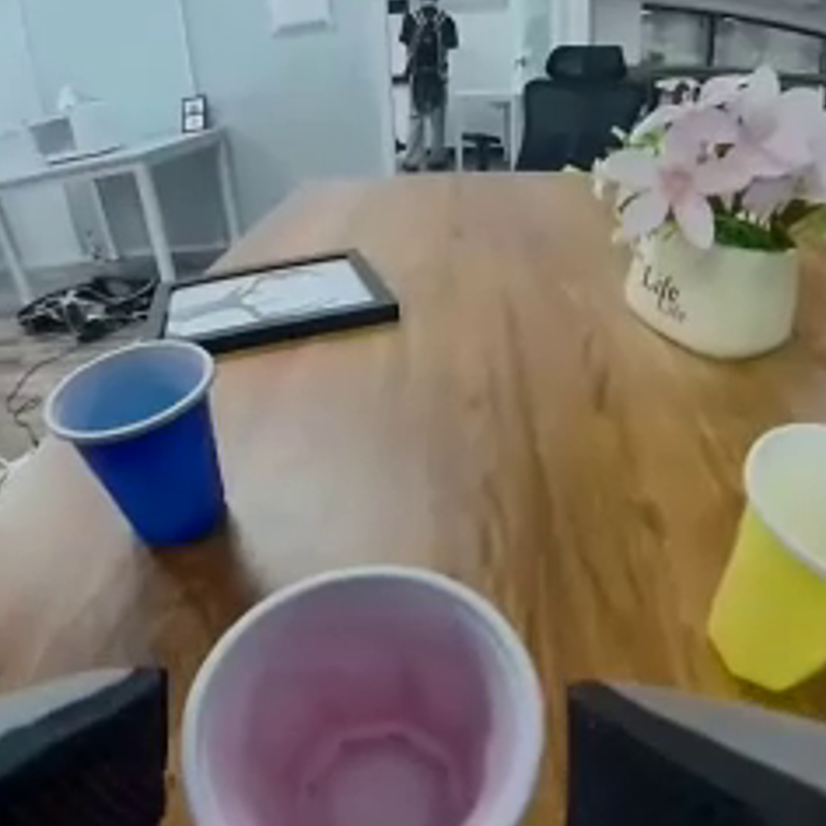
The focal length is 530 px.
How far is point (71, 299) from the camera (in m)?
2.480
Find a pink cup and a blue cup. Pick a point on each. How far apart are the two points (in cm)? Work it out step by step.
Pink cup: pixel (362, 743), depth ~ 14.5 cm
Blue cup: pixel (145, 439), depth ~ 19.7 cm
Offset across the image ~ 12.3 cm
Depth offset = 19.7 - 14.5 = 5.2 cm
Straight-line distance = sqrt(offset across the image**2 + depth offset**2) = sqrt(12.3**2 + 5.2**2) = 13.4 cm
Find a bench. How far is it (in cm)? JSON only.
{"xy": [519, 414], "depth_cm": 30.2}
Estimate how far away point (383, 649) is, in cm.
12.7
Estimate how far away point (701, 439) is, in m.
0.267
